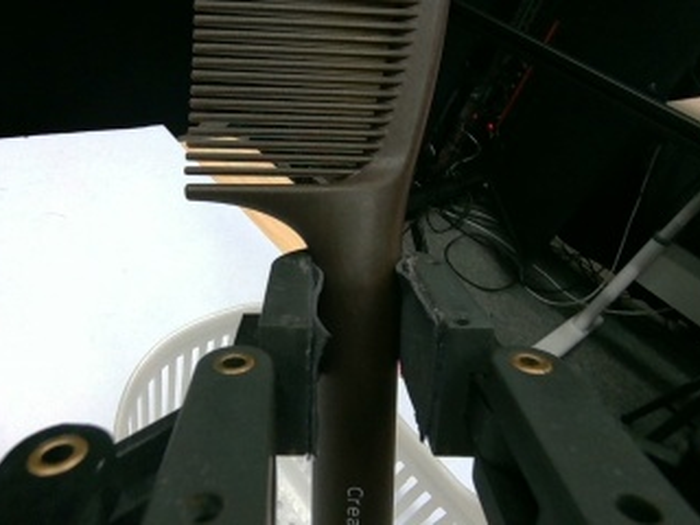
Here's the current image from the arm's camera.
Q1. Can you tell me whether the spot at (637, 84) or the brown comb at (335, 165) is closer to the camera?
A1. the brown comb at (335, 165)

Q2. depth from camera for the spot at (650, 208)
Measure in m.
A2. about 1.43 metres

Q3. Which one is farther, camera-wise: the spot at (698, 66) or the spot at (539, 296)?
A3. the spot at (539, 296)

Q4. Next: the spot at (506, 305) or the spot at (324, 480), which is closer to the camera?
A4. the spot at (324, 480)

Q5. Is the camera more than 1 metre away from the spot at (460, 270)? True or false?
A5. true

